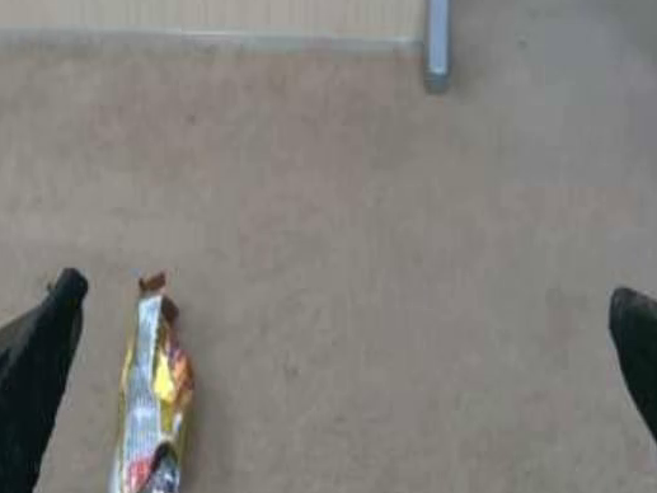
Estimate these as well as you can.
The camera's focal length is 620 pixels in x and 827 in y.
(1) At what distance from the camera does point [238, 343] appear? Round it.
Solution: That's 62 centimetres.
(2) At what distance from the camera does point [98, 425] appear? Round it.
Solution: That's 55 centimetres.
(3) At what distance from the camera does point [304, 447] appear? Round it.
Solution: That's 54 centimetres.
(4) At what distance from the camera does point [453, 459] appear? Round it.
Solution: That's 54 centimetres.
